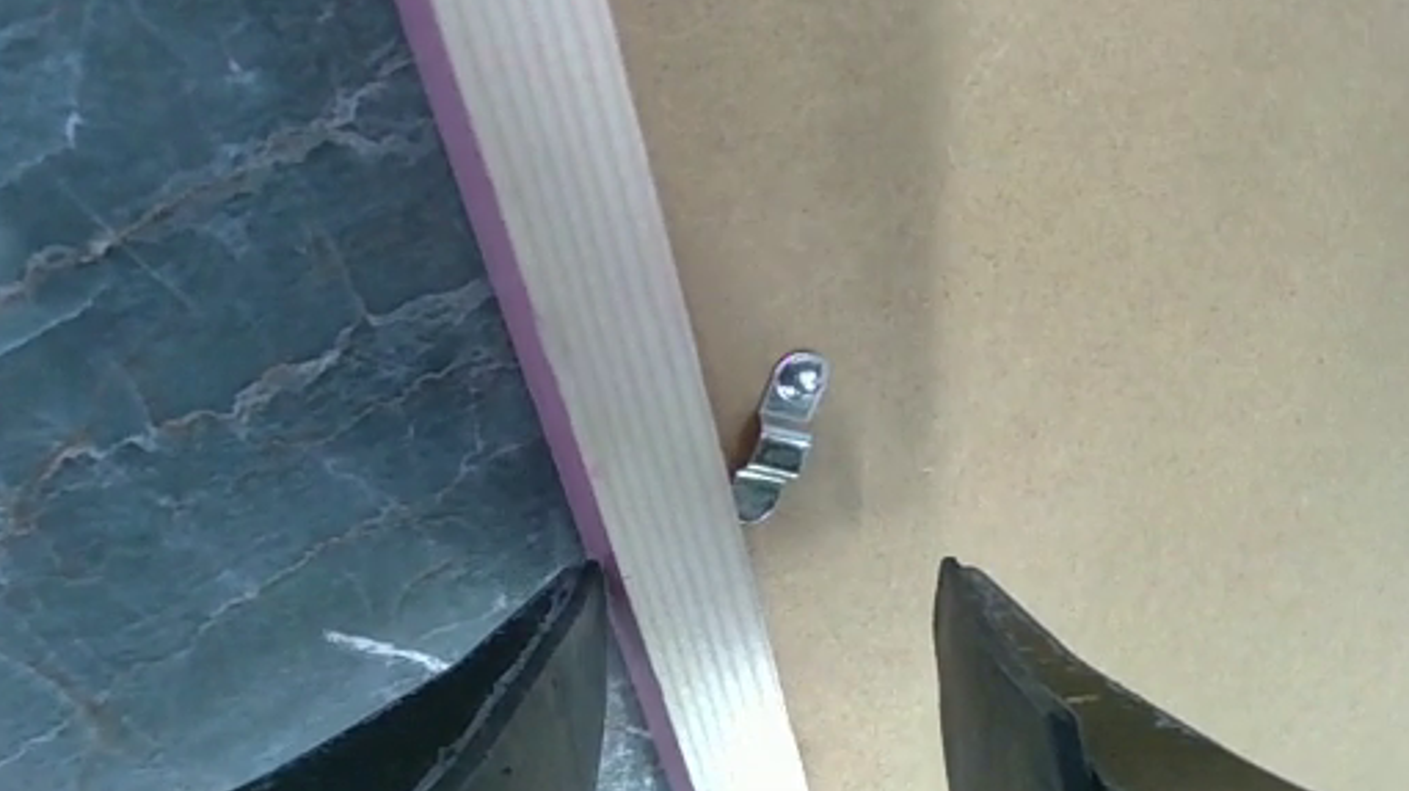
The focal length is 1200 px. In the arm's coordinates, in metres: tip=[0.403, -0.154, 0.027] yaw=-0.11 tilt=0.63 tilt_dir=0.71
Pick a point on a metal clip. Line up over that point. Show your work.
Metal clip: at (781, 436)
Going straight down, the gripper lands at: (736, 552)
Error right in the picture ~ 0.007 m
Error up in the picture ~ 0.015 m
Picture right, in the arm's axes = (cos(yaw), sin(yaw)) = (cos(-0.11), sin(-0.11)) = (0.994, -0.110)
Picture up, in the arm's axes = (-sin(yaw), cos(yaw)) = (0.110, 0.994)
Move = error right * picture right + error up * picture up = 0.007 * (0.994, -0.110) + 0.015 * (0.110, 0.994) = (0.009, 0.014) m
Target = tip + move = (0.403, -0.154) + (0.009, 0.014) = (0.412, -0.140) m
Length of the move = sqrt(0.009**2 + 0.014**2) = 0.017 m
Lined up before moving (within 0.02 m)? 0.017 < 0.02, so yes
